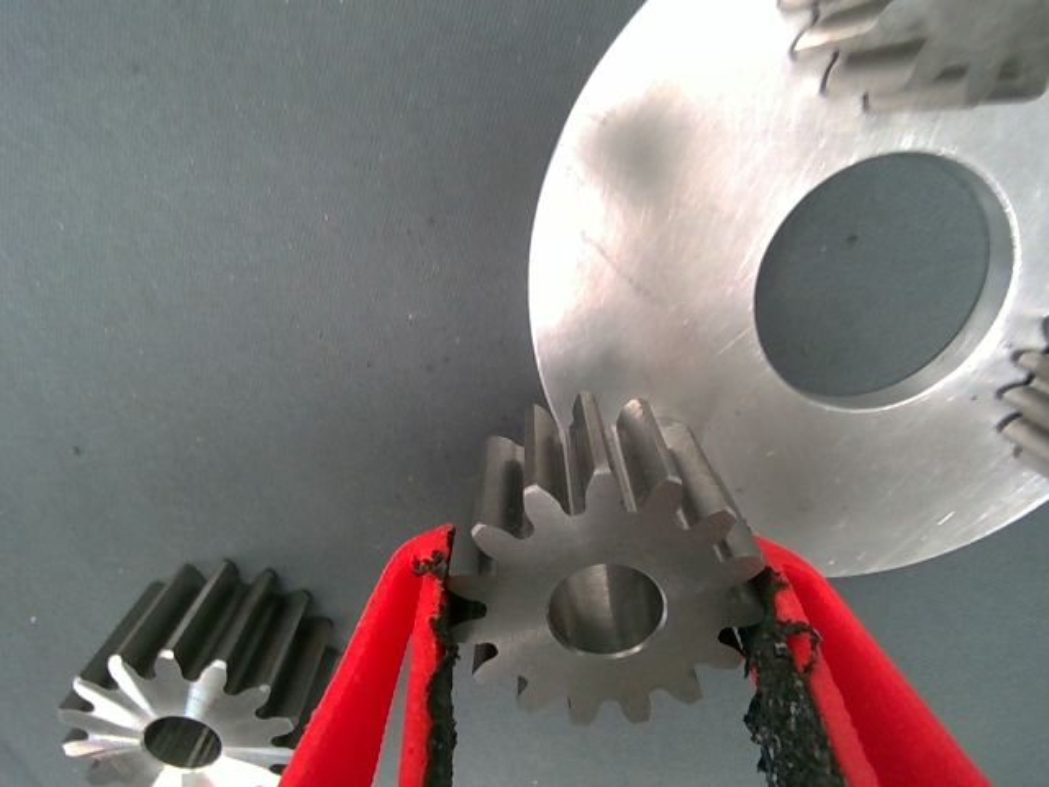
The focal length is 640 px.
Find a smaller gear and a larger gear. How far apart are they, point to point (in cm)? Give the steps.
Smaller gear: at (199, 696), depth ~ 13.1 cm
Larger gear: at (574, 499), depth ~ 8.1 cm
Offset in the image plane ~ 8.9 cm
Depth offset = 13.1 - 8.1 = 5.0 cm
Straight-line distance = sqrt(offset in the image plane**2 + depth offset**2) = sqrt(8.9**2 + 5.0**2) = 10.2 cm
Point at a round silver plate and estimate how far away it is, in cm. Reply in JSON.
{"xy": [697, 138], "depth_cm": 11.4}
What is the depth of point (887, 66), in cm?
9.3
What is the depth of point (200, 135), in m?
0.12
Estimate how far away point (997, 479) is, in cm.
14.3
